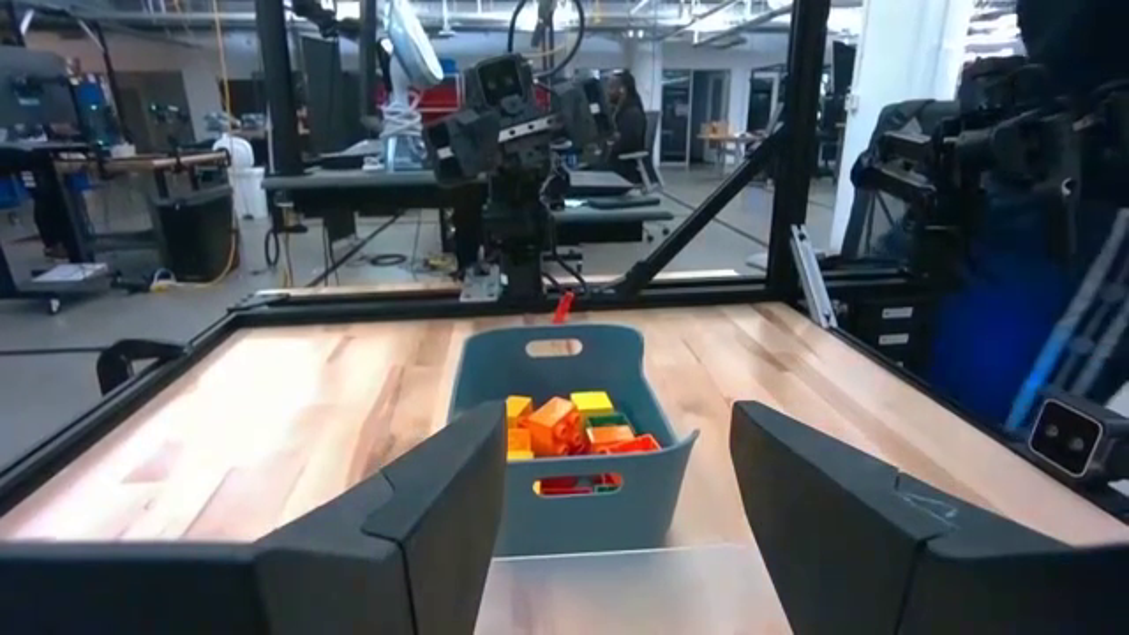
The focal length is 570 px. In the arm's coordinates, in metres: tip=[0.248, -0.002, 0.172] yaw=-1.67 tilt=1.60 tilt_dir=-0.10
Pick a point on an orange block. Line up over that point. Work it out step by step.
Orange block: at (551, 424)
Going straight down, the gripper lands: below the image
Error right in the image: about -0.026 m
Error up in the image: about 0.272 m
Image right, in the arm's axes = (cos(yaw), sin(yaw)) = (cos(-1.67), sin(-1.67)) = (-0.099, -0.995)
Image up, in the arm's axes = (-sin(yaw), cos(yaw)) = (0.995, -0.099)
Move = error right * image right + error up * image up = -0.026 * (-0.099, -0.995) + 0.272 * (0.995, -0.099) = (0.273, -0.001) m
Target = tip + move = (0.248, -0.002) + (0.273, -0.001) = (0.521, -0.003) m
Distance to move = sqrt(0.273^2 + (-0.001)^2) = 0.273 m
Lined up before moving (within 0.02 m)? 0.273 >= 0.02, so no
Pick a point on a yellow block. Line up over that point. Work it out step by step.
Yellow block: at (519, 399)
Going straight down, the gripper lands: below the image
Error right in the image: about -0.052 m
Error up in the image: about 0.315 m
Image right, in the arm's axes = (cos(yaw), sin(yaw)) = (cos(-1.67), sin(-1.67)) = (-0.099, -0.995)
Image up, in the arm's axes = (-sin(yaw), cos(yaw)) = (0.995, -0.099)
Move = error right * image right + error up * image up = -0.052 * (-0.099, -0.995) + 0.315 * (0.995, -0.099) = (0.319, 0.021) m
Target = tip + move = (0.248, -0.002) + (0.319, 0.021) = (0.567, 0.019) m
Distance to move = sqrt(0.319^2 + 0.021^2) = 0.320 m
Lined up before moving (within 0.02 m)? 0.320 >= 0.02, so no
